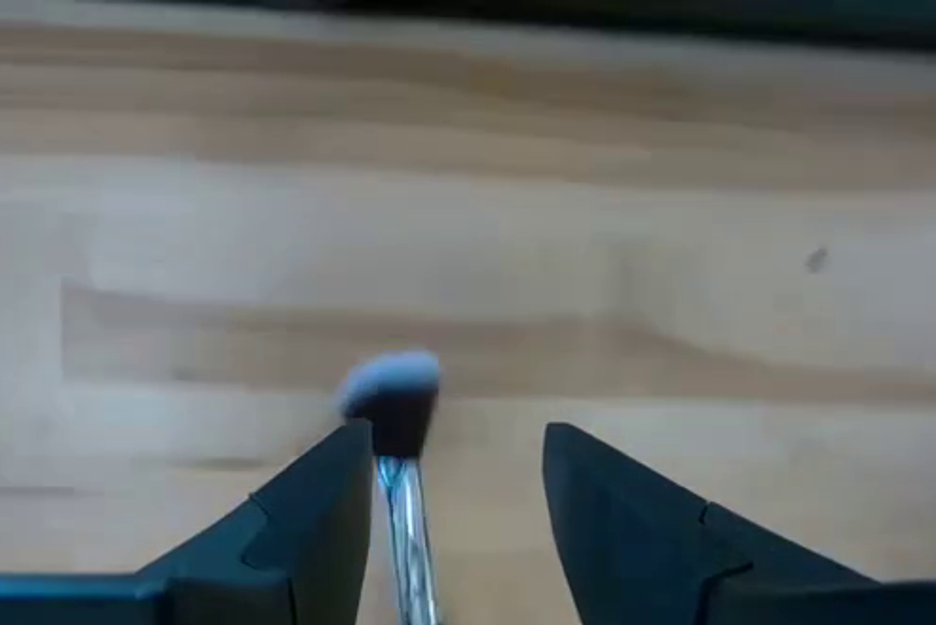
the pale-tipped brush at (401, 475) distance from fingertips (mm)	52
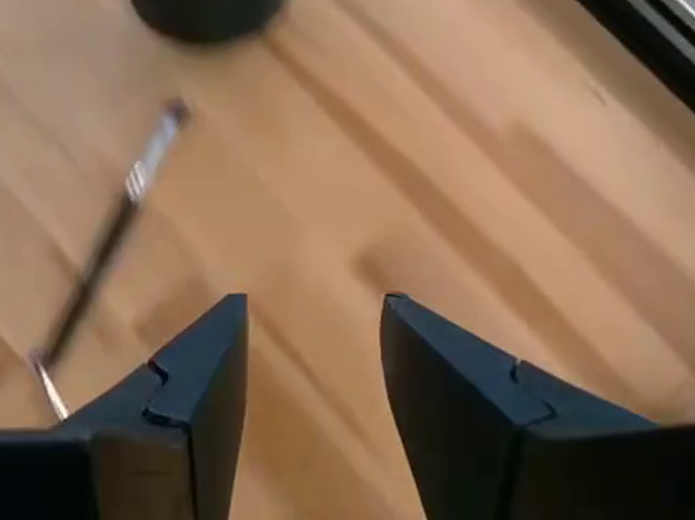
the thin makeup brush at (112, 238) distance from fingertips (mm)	159
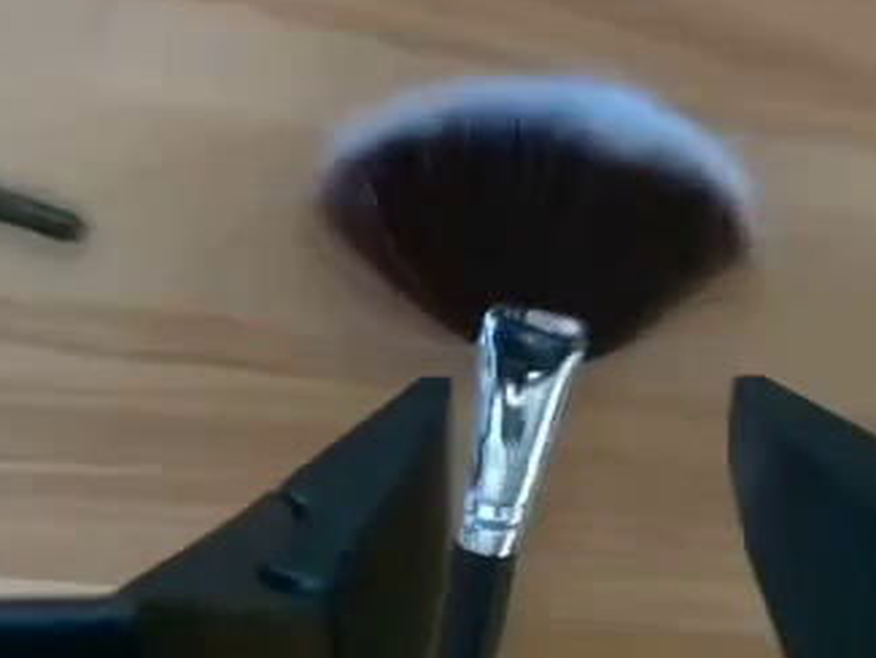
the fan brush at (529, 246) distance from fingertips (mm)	40
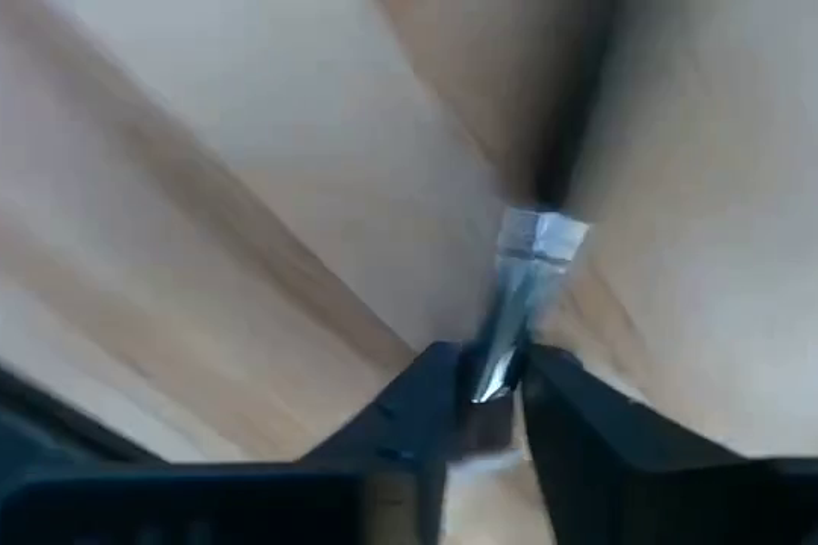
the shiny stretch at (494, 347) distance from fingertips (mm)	22
